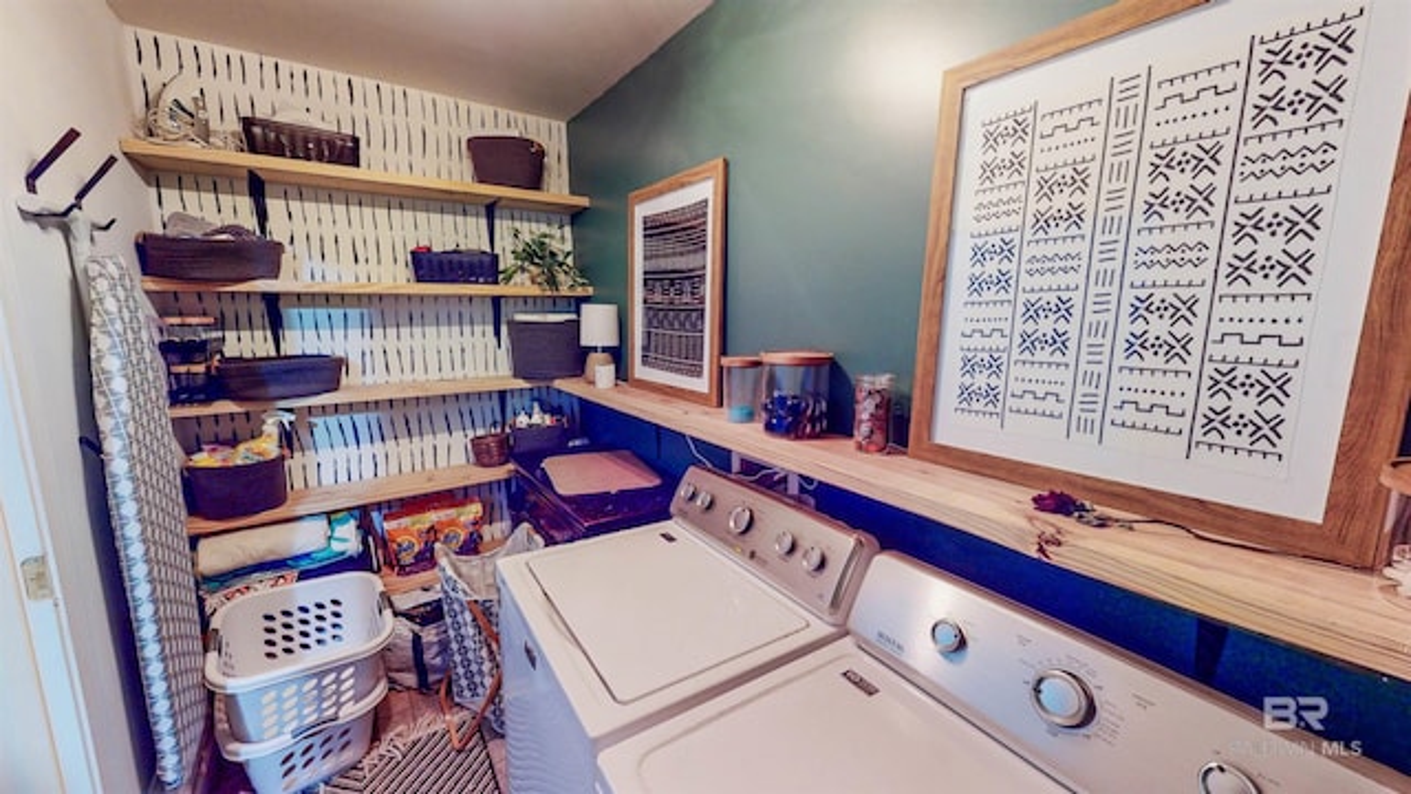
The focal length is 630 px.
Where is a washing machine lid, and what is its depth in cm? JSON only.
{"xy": [662, 607], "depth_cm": 126.3}
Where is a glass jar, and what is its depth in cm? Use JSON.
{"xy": [796, 393], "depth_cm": 136.2}
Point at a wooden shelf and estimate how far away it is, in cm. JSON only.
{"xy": [340, 175], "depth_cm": 200.3}
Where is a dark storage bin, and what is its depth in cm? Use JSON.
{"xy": [208, 256], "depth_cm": 182.9}
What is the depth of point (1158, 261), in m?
0.94
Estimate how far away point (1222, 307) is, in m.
0.89
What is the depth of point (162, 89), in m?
1.88
